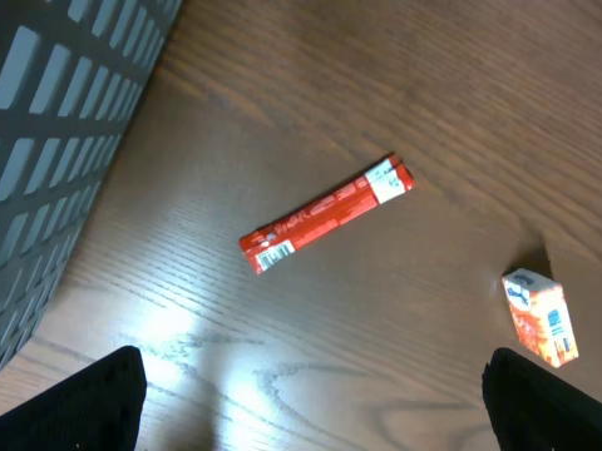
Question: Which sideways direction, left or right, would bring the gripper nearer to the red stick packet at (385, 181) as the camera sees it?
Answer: right

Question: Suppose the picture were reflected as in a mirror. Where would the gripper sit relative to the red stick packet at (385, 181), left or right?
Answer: right

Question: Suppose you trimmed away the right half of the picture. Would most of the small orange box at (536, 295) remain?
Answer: no

